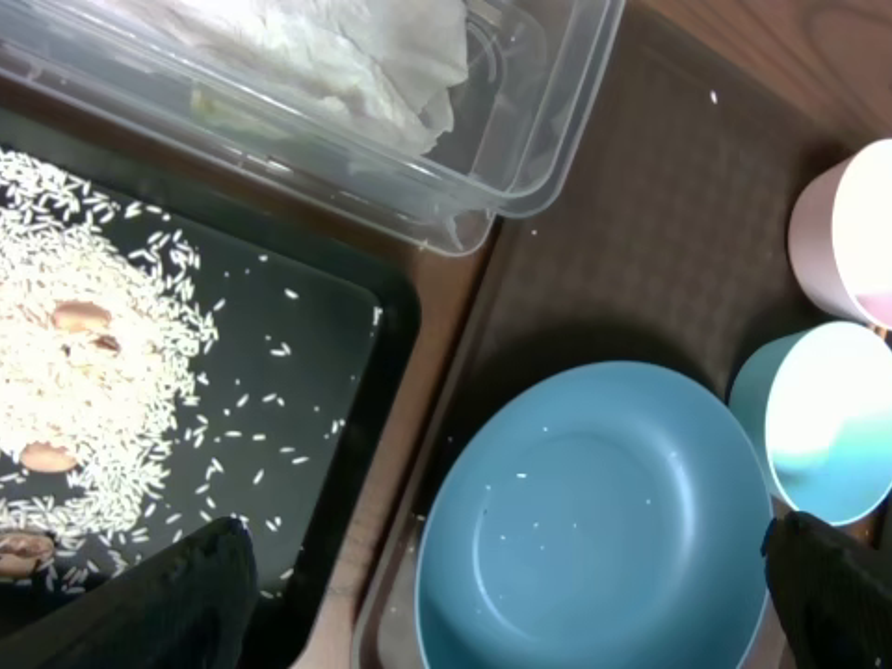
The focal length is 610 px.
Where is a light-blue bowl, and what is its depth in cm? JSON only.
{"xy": [818, 398], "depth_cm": 39.3}
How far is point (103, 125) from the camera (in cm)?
25.4
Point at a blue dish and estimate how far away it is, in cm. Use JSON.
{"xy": [590, 560], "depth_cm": 33.5}
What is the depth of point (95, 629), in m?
0.061
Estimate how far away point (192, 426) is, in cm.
26.7
